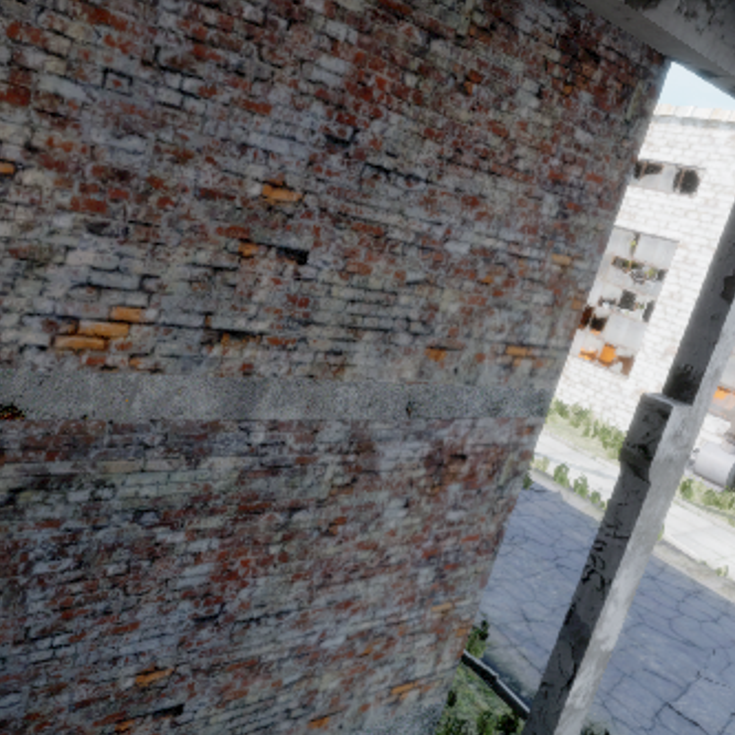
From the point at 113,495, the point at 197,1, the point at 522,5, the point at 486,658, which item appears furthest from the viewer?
the point at 486,658

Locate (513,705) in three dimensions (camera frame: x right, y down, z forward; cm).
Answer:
(178, 435, 1030)

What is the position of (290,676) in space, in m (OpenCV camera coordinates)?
(-0.70, 2.52, 6.16)

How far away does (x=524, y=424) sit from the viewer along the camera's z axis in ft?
23.2

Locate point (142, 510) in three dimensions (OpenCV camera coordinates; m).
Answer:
(-1.46, 0.90, 4.48)

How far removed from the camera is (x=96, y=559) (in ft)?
14.4

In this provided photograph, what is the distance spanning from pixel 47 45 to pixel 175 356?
190cm

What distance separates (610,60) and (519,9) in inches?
48.9

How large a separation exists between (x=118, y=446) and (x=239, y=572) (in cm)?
160

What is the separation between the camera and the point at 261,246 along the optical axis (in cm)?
430

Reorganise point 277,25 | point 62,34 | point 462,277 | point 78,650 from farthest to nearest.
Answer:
1. point 462,277
2. point 78,650
3. point 277,25
4. point 62,34

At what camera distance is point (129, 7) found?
321 centimetres

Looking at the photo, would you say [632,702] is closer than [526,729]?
No

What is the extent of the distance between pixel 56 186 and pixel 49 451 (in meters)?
1.52

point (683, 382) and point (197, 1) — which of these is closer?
point (197, 1)

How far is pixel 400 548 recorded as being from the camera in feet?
21.3

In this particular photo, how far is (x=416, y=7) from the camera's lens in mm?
4386

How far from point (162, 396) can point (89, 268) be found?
0.98 metres

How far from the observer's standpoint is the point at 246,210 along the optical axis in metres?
4.13

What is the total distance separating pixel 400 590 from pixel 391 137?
13.4ft

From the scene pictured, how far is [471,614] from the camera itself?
7.75m

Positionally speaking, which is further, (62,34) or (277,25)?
(277,25)

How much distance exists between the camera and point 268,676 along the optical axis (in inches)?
235
